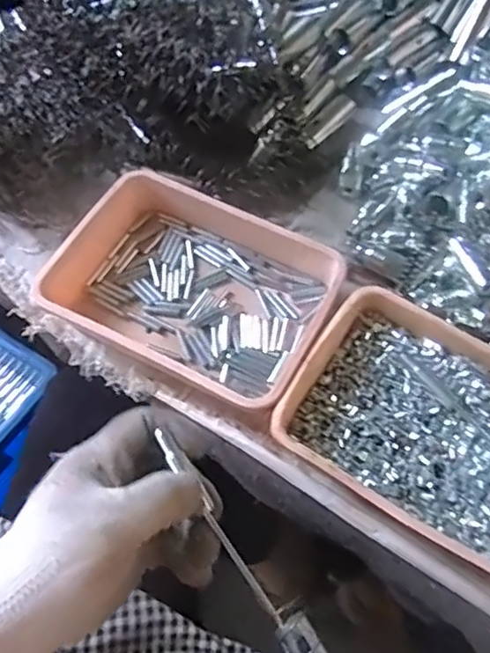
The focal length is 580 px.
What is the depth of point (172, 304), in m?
0.426
